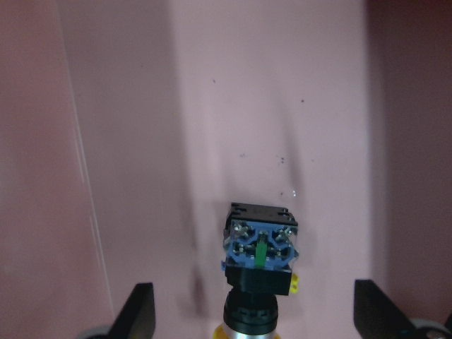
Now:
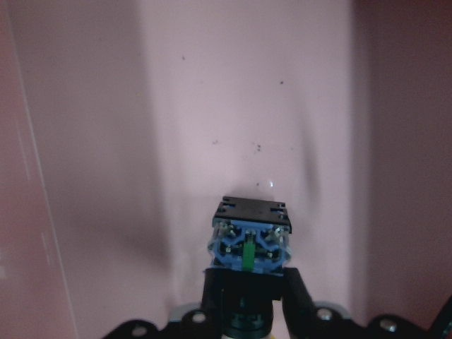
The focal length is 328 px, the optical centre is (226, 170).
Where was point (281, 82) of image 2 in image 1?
[302, 101]
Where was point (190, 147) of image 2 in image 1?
[219, 160]
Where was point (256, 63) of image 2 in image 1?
[279, 84]
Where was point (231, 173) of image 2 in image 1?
[257, 183]
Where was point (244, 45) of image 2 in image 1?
[268, 68]
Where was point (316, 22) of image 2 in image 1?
[333, 46]
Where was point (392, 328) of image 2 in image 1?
on the gripper
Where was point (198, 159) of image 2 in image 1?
[226, 170]
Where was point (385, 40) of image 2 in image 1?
[397, 60]
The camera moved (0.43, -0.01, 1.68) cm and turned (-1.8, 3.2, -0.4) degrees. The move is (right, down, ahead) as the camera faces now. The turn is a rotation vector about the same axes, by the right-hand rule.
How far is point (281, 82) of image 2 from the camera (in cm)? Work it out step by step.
Same point in image 1: (302, 101)
Lens distortion: small
Corrected for the turn = (302, 101) rotated by (1.8, -3.2, 0.4) degrees = (284, 91)
Shift in y = 91 - 82 = 9 px, too small to triangulate
Depth by eye ~ 15.7 cm
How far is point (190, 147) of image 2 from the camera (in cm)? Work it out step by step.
Same point in image 1: (219, 160)
Lens distortion: small
Corrected for the turn = (219, 160) rotated by (1.8, -3.2, 0.4) degrees = (201, 150)
Shift in x = 201 - 190 = 11 px
Pixels from centre = 201 - 226 = -25 px
Depth = (focal length * move right - pixels from centre * move ahead) / shift = (328 * 0.43 - (-25) * 1.68) / 11 = (141.04 - (-42)) / 11 = 183.04 / 11 = 16.6 cm
